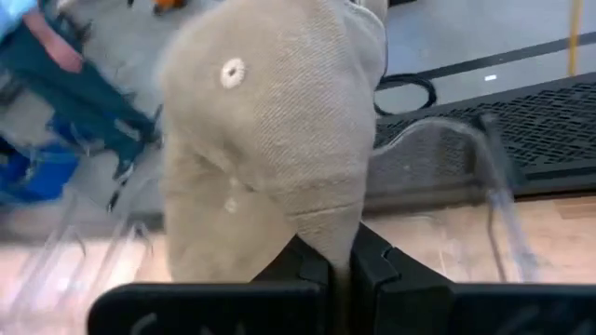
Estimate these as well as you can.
Between the surface at x=208, y=202 and the surface at x=503, y=188, the one lying at greater depth is the surface at x=503, y=188.
Between the surface at x=338, y=215 and the surface at x=513, y=117, the one lying at greater depth is the surface at x=513, y=117.
Between the surface at x=416, y=144 and the surface at x=346, y=162, the one lying at greater depth is the surface at x=416, y=144.
The Euclidean distance from the surface at x=346, y=162 to the surface at x=513, y=117 measures 27.8 centimetres.
The surface at x=494, y=256 lies at roughly 22.0 centimetres from the camera.
The direct distance between the surface at x=208, y=202 and the surface at x=338, y=215 works out to 7.9 centimetres.
